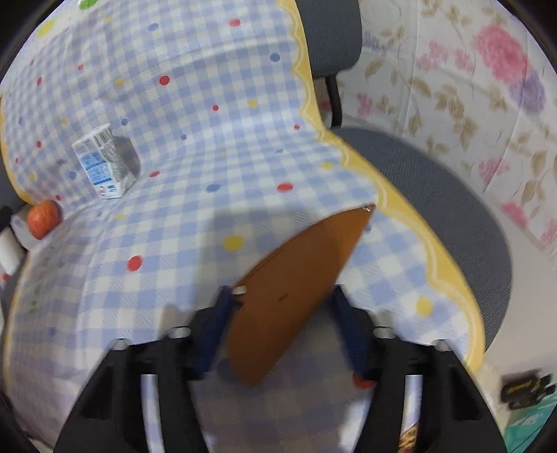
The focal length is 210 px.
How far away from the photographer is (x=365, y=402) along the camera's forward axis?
0.082m

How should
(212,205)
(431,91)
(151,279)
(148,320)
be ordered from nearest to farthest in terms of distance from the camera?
(148,320) → (151,279) → (212,205) → (431,91)

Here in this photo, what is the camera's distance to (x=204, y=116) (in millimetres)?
269

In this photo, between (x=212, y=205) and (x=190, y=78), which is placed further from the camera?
(x=190, y=78)

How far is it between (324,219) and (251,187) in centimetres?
8.4

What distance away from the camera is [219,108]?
0.267 metres

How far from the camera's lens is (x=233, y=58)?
0.715 ft

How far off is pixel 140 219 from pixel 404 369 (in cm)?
22.8

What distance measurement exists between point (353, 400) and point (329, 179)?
185mm

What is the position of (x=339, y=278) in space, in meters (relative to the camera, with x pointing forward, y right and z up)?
(0.132, 0.037, -0.026)

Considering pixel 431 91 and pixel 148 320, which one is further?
pixel 431 91

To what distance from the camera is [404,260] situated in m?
0.134

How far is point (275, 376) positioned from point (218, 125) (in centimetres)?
31.9

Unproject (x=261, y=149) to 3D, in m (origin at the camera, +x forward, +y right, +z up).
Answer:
(0.262, -0.025, 0.113)

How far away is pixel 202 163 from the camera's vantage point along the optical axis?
24.9 cm

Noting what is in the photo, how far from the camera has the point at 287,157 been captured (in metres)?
0.241

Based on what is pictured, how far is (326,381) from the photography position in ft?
0.303

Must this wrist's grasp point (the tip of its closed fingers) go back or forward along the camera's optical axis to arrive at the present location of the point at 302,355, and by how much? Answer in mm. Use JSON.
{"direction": "back", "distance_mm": 26}

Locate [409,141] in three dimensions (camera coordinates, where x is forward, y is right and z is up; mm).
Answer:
(363, 274, 203)

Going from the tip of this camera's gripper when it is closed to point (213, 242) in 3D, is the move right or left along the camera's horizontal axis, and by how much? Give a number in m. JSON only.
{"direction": "left", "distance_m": 0.053}

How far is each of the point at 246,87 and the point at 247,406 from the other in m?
0.351

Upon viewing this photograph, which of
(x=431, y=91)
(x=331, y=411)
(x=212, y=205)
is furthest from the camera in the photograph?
(x=431, y=91)

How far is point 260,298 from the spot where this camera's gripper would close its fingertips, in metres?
0.020

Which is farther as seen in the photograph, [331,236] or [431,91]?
[431,91]

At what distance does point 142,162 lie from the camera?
0.277m

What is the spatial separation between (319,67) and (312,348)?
1.174ft

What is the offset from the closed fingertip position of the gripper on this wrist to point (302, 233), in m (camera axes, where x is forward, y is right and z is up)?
(0.021, 0.014, 0.039)
